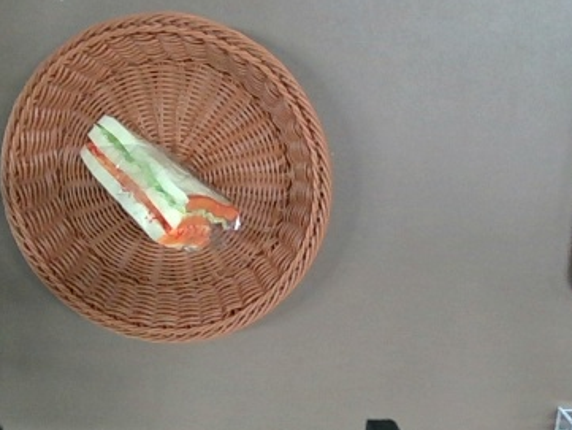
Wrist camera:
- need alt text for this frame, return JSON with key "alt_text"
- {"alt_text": "Top-down view of a wrapped sandwich in a round woven basket on a grey surface"}
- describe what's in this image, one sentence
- A wrapped sandwich lies in a round brown wicker basket on a plain grey surface.
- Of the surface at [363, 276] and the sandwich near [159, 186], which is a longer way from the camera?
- the surface at [363, 276]
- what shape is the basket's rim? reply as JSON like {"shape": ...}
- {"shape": "round"}
